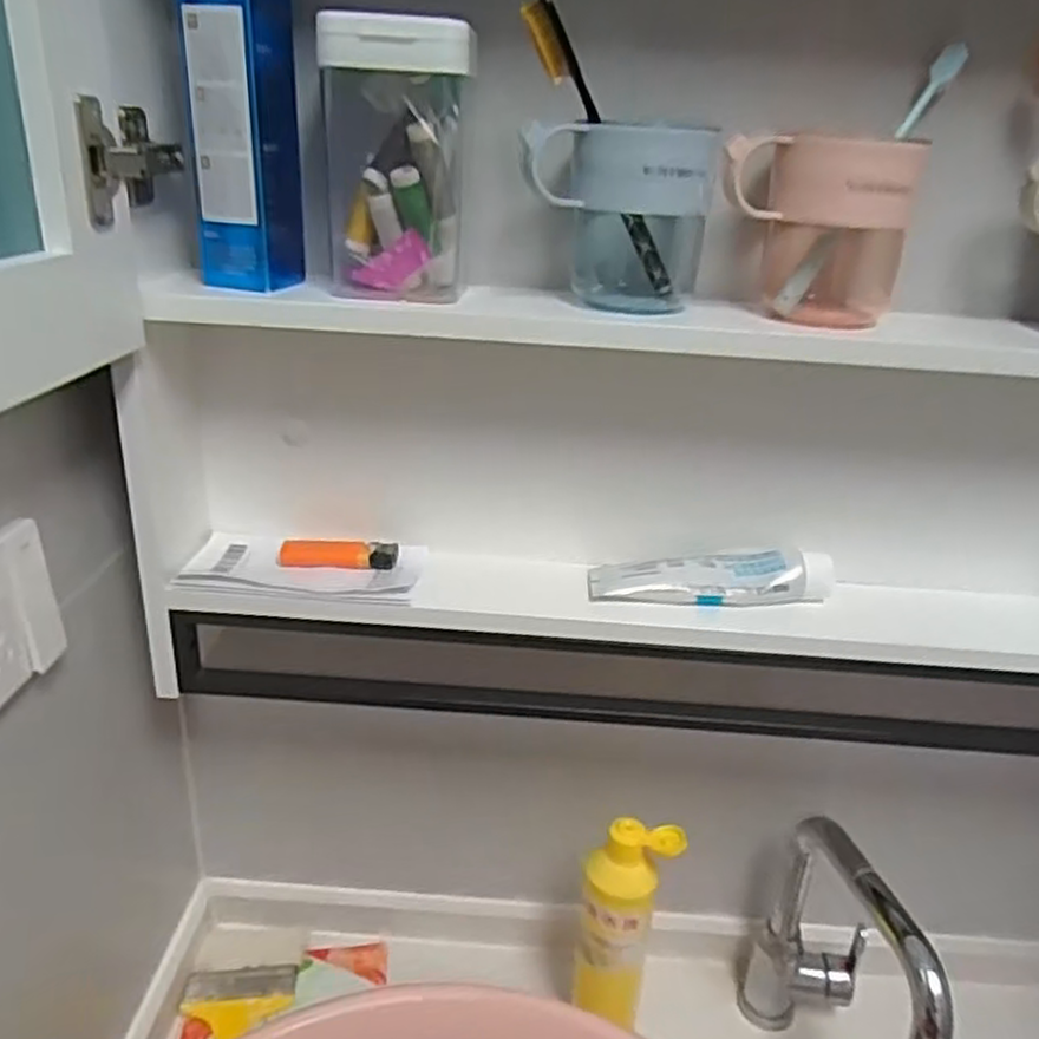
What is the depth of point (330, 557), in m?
0.608
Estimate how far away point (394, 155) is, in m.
0.479
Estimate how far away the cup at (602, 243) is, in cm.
51.6
